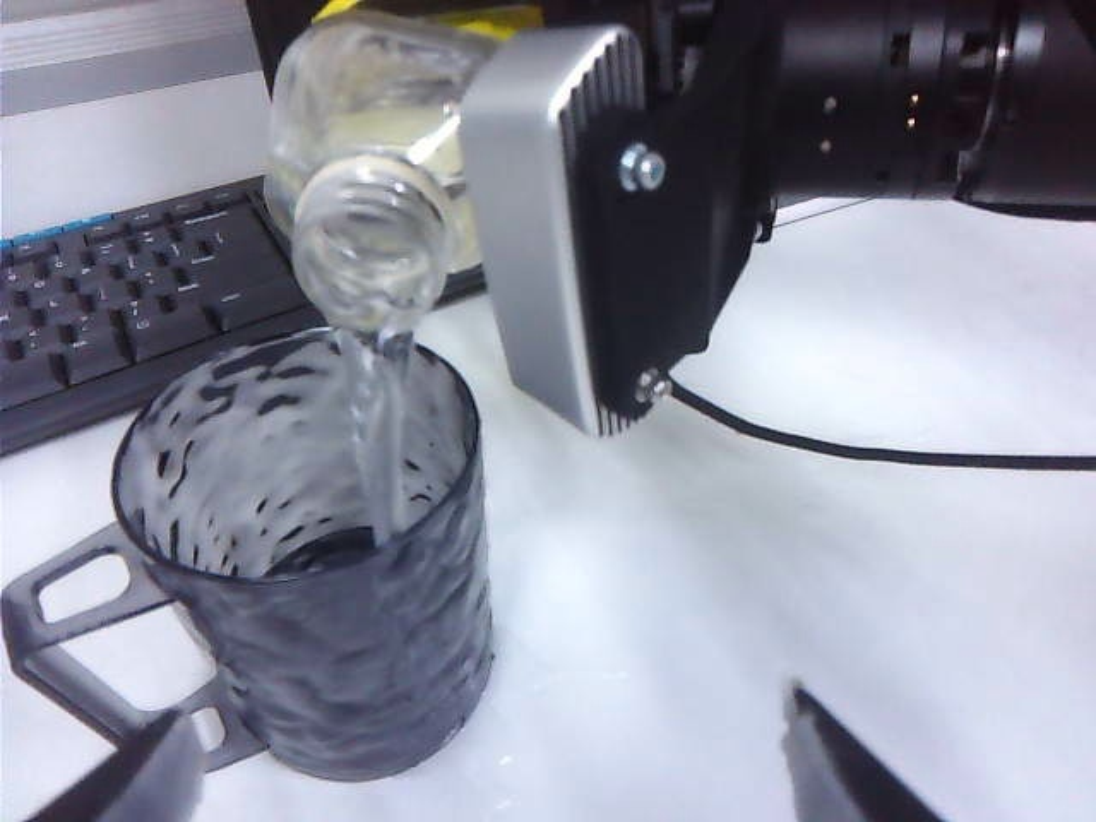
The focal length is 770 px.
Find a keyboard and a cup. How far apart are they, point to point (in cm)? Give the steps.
Keyboard: pixel (115, 300), depth ≈ 32.7 cm
Cup: pixel (348, 643), depth ≈ 16.4 cm
Gap in the image plane ≈ 17.1 cm
Depth gap = 32.7 − 16.4 = 16.3 cm
Distance = √(gap in the image plane² + depth gap²) = √(17.1² + 16.3²) = 23.6 cm
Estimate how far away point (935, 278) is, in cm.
38.1
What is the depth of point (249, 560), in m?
0.222
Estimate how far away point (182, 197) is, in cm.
39.3
